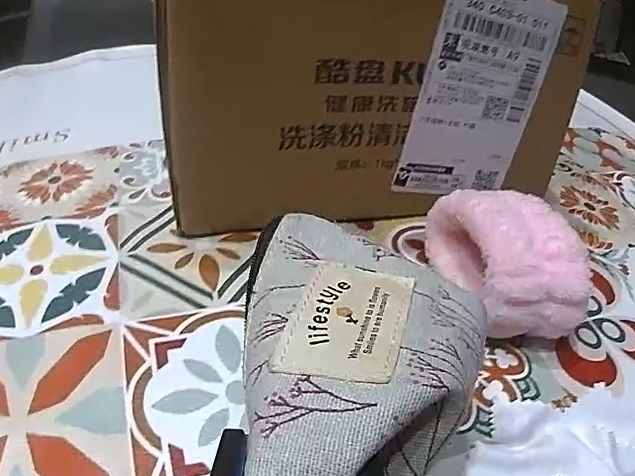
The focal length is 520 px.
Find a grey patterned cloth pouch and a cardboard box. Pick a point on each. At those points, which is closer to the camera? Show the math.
Grey patterned cloth pouch: at (361, 344), depth ≈ 12.2 cm
Cardboard box: at (276, 26), depth ≈ 19.7 cm
Comparison: 12.2 < 19.7
Answer: grey patterned cloth pouch
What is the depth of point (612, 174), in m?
0.378
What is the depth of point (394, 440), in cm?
11.6
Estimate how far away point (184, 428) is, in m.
0.186
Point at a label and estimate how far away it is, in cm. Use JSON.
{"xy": [497, 34], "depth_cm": 21.7}
